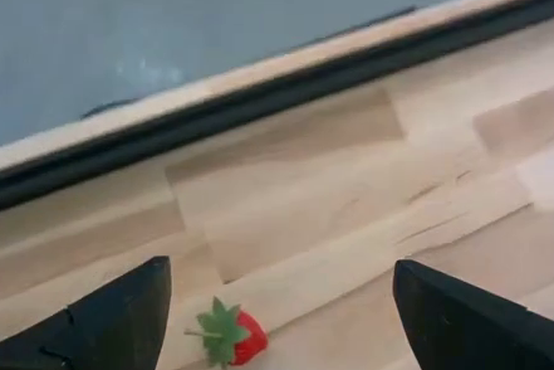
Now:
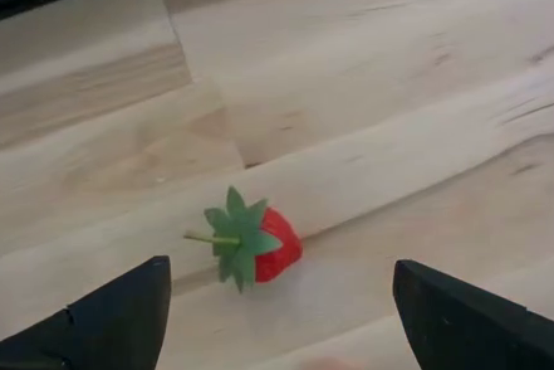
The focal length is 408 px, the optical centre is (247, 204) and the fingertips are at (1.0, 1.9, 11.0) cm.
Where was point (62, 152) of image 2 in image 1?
[92, 279]
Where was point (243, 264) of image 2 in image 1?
[225, 352]
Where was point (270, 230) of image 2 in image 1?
[243, 325]
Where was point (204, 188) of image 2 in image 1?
[195, 299]
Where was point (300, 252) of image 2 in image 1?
[267, 343]
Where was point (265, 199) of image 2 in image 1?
[239, 304]
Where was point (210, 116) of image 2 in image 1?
[198, 249]
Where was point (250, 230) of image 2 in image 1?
[229, 326]
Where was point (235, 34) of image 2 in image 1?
[214, 195]
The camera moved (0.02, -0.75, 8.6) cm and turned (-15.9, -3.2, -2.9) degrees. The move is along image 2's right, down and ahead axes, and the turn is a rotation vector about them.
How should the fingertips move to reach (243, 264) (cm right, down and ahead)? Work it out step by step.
Same point in image 1: (225, 352)
Lens distortion: small
Corrected for the turn = (225, 352) rotated by (15.9, 3.2, 2.9) degrees = (244, 232)
Disparity in y = 232 - 264 = -32 px
Pixels from centre = 232 - 204 = 28 px
Depth = (focal length * move down - pixels from centre * move ahead) / disparity = (408 * (-0.75) - 28 * 8.6) / (-32) = (-306 - 240.8) / (-32) = -546.8 / (-32) = 17.1 cm
Right of the camera = (x - centre x) * depth / focal length = (243 - 247) * 17.1 / 408 = -0.2 cm
Down from the camera = (y - centre y) * depth / focal length = (264 - 204) * 17.1 / 408 = 2.5 cm
Offset = (right, down, depth) - fingertips = (-0.2, 2.5, 17.1) - (1.0, 1.9, 11.0) = (-1.2, 0.6, 6.1) cm
Between the fingers? no
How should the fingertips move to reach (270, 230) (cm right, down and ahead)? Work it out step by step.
Same point in image 1: (243, 325)
Lens distortion: small
Corrected for the turn = (243, 325) rotated by (15.9, 3.2, 2.9) degrees = (263, 209)
Disparity in y = 209 - 230 = -21 px
Pixels from centre = 209 - 204 = 5 px
Depth = (focal length * move down - pixels from centre * move ahead) / disparity = (408 * (-0.75) - 5 * 8.6) / (-21) = (-306 - 43) / (-21) = -349 / (-21) = 16.6 cm
Right of the camera = (x - centre x) * depth / focal length = (270 - 247) * 16.6 / 408 = 0.9 cm
Down from the camera = (y - centre y) * depth / focal length = (230 - 204) * 16.6 / 408 = 1.1 cm
Offset = (right, down, depth) - fingertips = (0.9, 1.1, 16.6) - (1.0, 1.9, 11.0) = (-0.1, -0.8, 5.6) cm
Between the fingers? no
